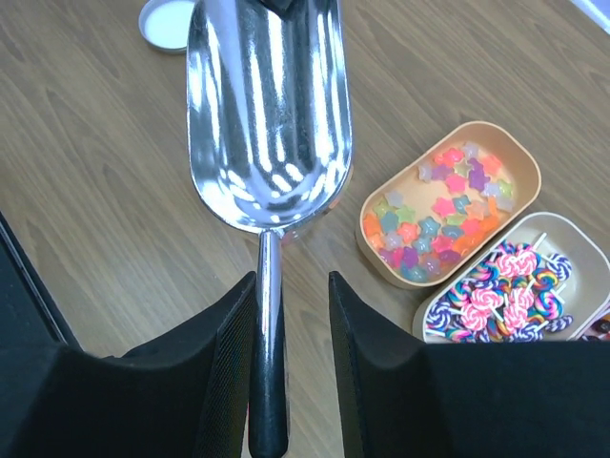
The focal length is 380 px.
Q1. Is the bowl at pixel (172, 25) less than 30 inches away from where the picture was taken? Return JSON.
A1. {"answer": true}

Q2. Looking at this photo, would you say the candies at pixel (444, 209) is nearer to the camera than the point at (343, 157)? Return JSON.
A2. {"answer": false}

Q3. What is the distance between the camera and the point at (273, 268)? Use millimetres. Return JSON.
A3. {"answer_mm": 124}

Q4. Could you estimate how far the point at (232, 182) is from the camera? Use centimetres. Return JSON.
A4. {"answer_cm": 13.7}

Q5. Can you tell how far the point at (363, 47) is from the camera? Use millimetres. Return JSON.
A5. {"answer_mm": 451}

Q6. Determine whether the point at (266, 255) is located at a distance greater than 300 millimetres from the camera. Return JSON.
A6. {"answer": false}

